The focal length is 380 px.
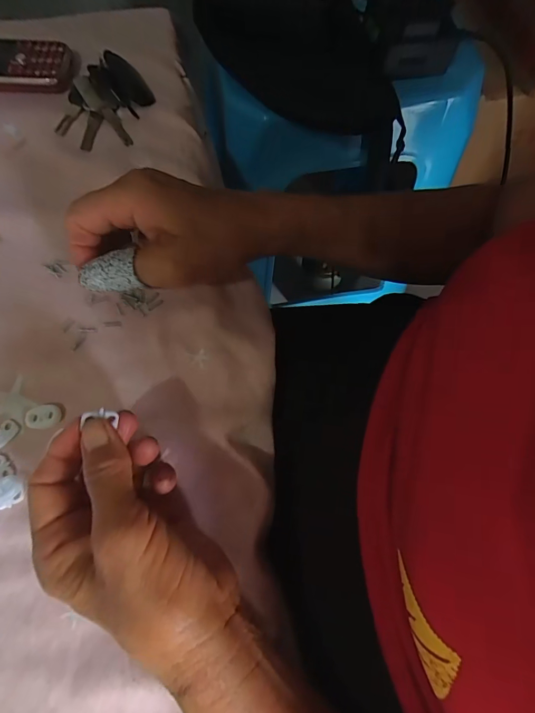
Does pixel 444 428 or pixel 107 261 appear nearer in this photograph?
pixel 444 428

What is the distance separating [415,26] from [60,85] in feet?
1.08

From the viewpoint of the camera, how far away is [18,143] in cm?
33.4

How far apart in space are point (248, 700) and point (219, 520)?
0.09 metres

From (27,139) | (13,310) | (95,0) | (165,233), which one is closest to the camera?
(165,233)

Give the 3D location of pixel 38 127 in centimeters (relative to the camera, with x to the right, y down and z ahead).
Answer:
(-20.1, -20.1, 33.8)

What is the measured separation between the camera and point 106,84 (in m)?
0.34

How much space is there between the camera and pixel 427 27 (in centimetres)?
35.7

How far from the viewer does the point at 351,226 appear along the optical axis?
0.27 m

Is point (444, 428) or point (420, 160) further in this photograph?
point (420, 160)

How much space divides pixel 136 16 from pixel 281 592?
539mm

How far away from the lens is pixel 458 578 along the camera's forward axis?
0.455 feet

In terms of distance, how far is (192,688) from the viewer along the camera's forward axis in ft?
0.51

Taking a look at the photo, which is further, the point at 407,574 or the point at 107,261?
the point at 107,261

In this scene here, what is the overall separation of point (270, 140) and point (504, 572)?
1.327 feet

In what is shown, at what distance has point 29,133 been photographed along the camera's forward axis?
33.5 cm

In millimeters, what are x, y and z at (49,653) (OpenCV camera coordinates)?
(-122, 166, 215)

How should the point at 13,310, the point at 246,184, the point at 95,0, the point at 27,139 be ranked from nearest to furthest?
1. the point at 13,310
2. the point at 27,139
3. the point at 246,184
4. the point at 95,0

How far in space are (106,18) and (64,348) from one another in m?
0.35

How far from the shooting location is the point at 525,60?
0.52m

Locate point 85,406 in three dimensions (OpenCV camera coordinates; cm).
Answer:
(-12.4, 3.4, 26.2)

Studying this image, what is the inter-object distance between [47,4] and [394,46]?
521 millimetres

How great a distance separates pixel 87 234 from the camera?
238mm
